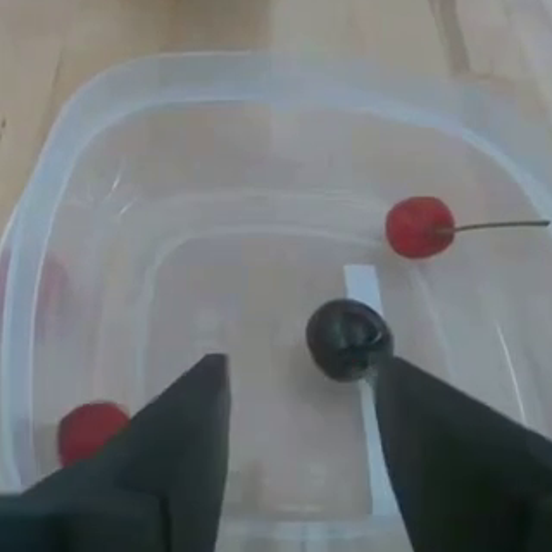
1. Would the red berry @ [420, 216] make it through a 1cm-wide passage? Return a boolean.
false
